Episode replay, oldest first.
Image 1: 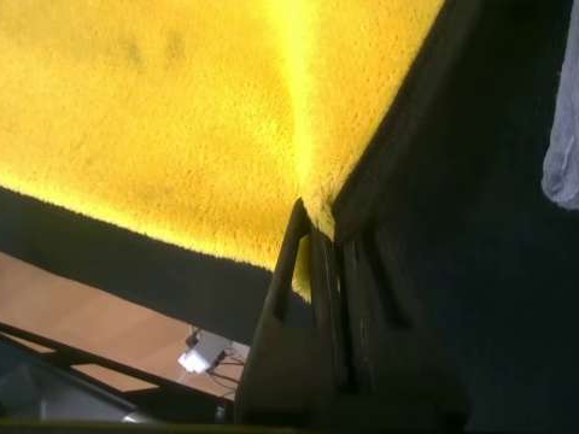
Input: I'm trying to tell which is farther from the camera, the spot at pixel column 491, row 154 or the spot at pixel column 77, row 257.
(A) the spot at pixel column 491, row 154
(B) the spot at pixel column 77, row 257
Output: (B) the spot at pixel column 77, row 257
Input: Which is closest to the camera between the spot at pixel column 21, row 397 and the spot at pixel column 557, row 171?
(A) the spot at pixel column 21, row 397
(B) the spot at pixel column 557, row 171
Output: (B) the spot at pixel column 557, row 171
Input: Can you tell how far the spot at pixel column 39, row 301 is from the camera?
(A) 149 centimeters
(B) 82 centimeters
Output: (A) 149 centimeters
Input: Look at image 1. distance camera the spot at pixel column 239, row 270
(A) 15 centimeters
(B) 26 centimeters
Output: (B) 26 centimeters
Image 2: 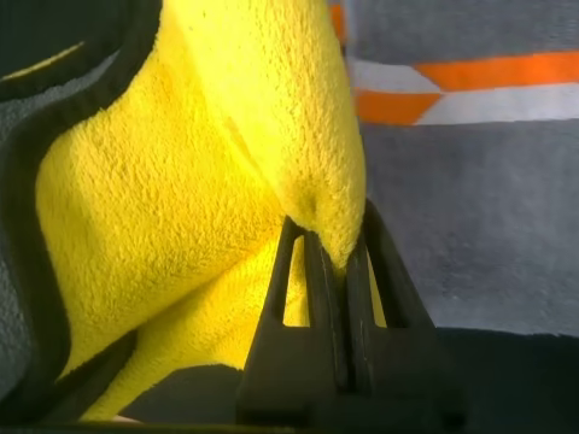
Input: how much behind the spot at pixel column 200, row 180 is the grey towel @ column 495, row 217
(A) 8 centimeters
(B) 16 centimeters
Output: (A) 8 centimeters
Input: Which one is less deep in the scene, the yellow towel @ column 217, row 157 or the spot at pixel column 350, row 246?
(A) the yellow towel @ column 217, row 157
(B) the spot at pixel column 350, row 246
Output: (B) the spot at pixel column 350, row 246
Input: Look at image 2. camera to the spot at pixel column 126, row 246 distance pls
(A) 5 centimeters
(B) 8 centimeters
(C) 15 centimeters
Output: (C) 15 centimeters
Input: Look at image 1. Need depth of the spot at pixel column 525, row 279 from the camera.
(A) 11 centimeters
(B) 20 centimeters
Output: (B) 20 centimeters
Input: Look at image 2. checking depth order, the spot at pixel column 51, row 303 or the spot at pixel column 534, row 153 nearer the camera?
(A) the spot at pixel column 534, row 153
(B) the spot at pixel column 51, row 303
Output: (B) the spot at pixel column 51, row 303
